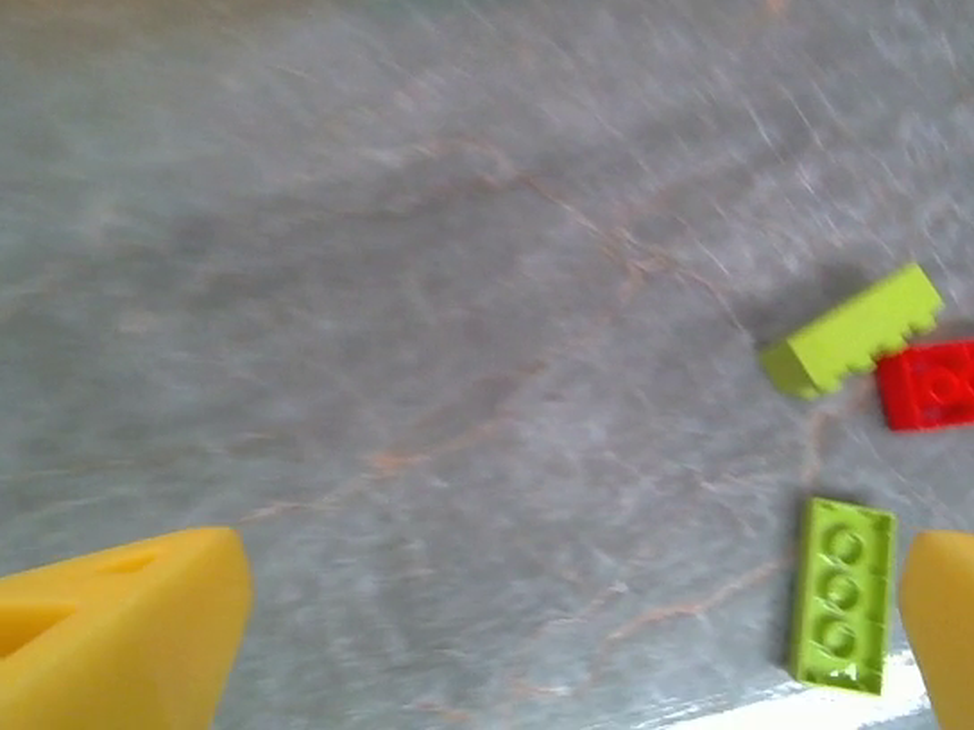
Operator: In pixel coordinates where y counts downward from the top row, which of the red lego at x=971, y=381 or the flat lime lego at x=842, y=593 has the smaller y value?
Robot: the red lego
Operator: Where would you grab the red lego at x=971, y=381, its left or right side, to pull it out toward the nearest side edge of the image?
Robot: right
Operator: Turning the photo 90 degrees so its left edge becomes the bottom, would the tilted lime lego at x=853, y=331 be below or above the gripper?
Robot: above
